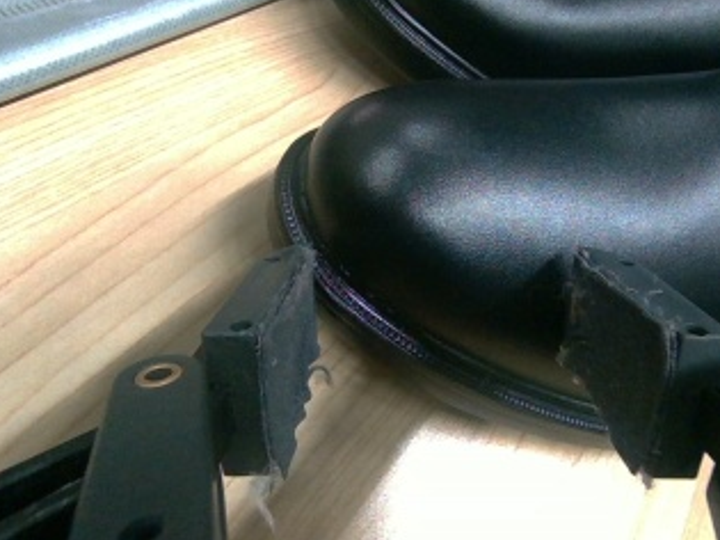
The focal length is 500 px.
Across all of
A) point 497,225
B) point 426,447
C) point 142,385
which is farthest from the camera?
point 426,447

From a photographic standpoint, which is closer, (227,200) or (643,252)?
(643,252)

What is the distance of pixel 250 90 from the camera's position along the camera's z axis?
0.159m

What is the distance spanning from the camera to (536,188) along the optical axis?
0.329ft

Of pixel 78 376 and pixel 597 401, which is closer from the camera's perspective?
pixel 597 401

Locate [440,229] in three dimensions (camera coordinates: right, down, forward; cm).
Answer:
(1.6, -0.8, 9.5)

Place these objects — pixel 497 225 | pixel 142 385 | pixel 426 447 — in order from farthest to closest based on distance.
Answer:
pixel 426 447 → pixel 497 225 → pixel 142 385

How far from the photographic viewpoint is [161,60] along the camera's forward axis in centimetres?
15.4

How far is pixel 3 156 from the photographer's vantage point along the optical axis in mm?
127

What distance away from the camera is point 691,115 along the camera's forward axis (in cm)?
11.9

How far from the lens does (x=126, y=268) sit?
0.404 feet

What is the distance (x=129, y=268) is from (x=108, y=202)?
0.77 inches

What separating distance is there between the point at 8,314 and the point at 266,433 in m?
0.076

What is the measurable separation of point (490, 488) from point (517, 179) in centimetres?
7.5

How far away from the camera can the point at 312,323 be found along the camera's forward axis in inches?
3.67

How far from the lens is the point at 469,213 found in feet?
0.318

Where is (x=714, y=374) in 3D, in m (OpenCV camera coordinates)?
(0.050, 0.015, 0.066)

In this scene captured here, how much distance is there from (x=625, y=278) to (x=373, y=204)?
4.8 centimetres

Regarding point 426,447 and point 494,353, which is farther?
point 426,447

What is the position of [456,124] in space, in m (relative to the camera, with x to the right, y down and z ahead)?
(0.020, -0.031, 0.103)

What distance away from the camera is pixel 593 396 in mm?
87
